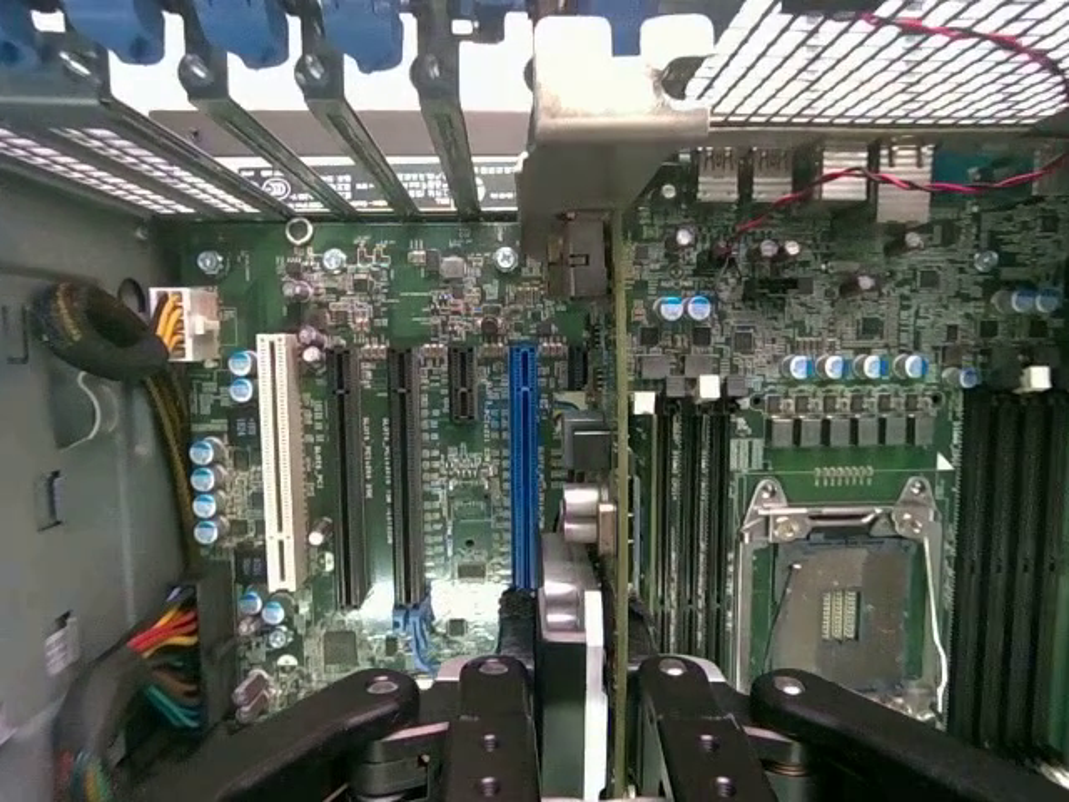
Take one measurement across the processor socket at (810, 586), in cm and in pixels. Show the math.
Actual size ≈ 7.8 cm
Endpoints: (736, 587), (941, 585)
Size in the image = √((941 - 736)² + (587 - 585)²) = 205 px
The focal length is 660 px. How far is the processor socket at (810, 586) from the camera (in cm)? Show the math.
Depth = focal length · actual size / size in the image = 660 · 7.8 / 205 = 25.1 cm
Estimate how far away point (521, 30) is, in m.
0.114
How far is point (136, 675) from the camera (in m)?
0.183
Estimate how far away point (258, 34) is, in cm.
10.4
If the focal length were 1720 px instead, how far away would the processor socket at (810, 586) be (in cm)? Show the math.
Depth = focal length · actual size / size in the image = 1720 · 7.8 / 205 = 65.4 cm
